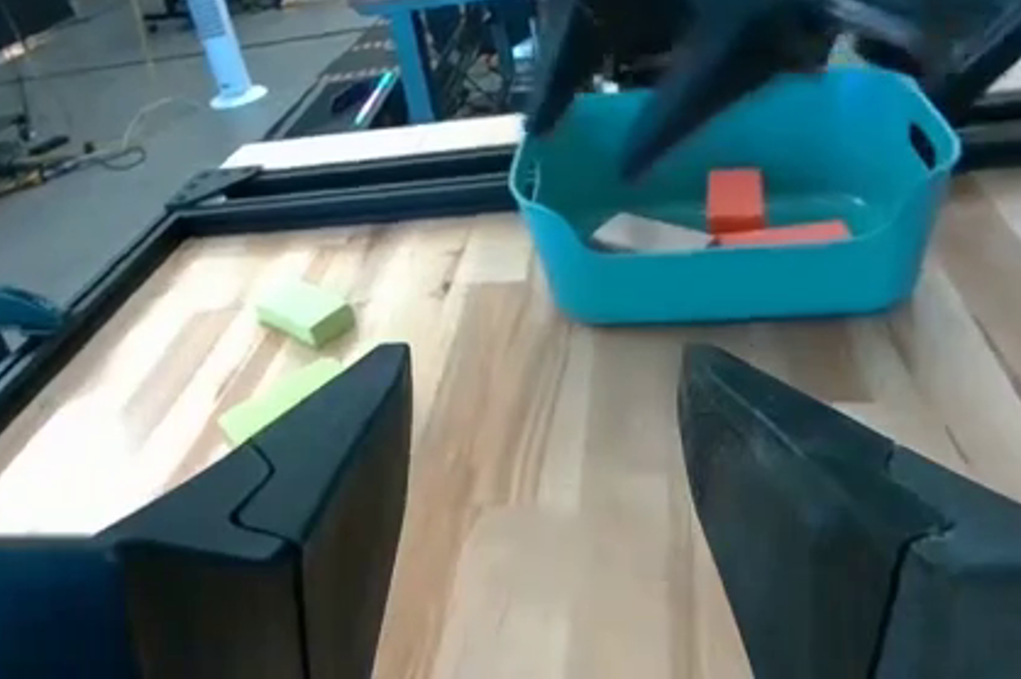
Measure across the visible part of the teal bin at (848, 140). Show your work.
True size ≈ 18.5 cm
Edge pixels: (523, 213), (947, 185)
Size in pixels = √((947 − 523)² + (213 − 185)²) = 425 px
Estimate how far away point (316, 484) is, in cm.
6.7
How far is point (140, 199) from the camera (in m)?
3.012
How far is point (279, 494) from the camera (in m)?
0.065
